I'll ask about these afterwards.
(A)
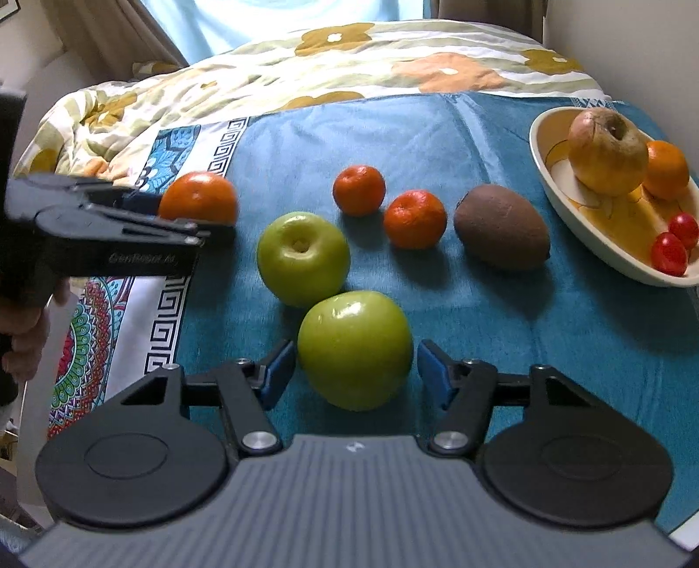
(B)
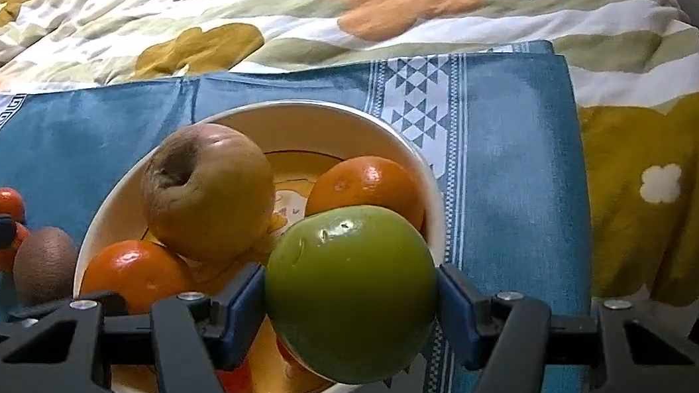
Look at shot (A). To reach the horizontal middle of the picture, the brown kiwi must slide left.
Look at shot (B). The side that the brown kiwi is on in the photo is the left.
